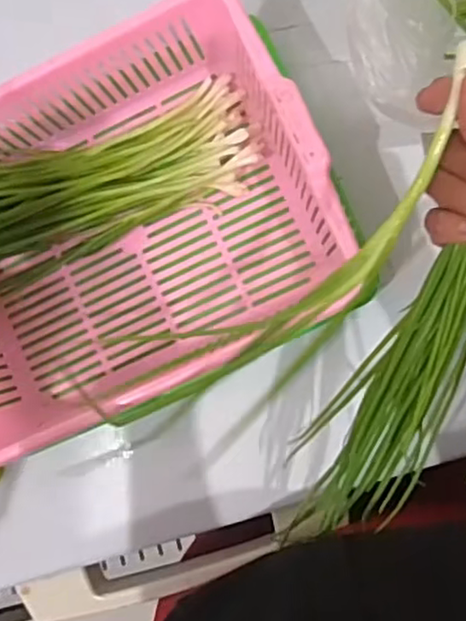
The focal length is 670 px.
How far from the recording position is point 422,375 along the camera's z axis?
1.232 feet

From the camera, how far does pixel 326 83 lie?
532mm

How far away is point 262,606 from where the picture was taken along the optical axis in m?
0.378

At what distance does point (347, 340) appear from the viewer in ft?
1.729

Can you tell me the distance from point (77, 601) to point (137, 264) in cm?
28.8

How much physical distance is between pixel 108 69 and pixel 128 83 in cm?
2.1

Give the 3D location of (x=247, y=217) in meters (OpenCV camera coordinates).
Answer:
(0.012, -0.075, 0.530)

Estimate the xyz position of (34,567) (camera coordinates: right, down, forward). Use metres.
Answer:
(-0.168, 0.218, 0.587)

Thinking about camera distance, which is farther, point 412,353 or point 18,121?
point 18,121

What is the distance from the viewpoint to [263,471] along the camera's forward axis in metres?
0.544

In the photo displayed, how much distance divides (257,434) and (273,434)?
0.013 metres

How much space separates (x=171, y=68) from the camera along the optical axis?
521mm

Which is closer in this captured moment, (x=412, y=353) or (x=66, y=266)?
(x=412, y=353)

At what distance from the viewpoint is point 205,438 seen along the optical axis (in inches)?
21.57

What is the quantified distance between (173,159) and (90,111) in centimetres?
8.0

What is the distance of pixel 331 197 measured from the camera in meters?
0.434

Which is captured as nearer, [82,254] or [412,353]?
[412,353]

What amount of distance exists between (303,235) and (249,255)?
0.046 metres

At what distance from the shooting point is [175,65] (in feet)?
1.704

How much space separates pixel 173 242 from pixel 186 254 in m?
0.014

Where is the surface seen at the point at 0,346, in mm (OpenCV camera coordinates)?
(-190, 29, 557)
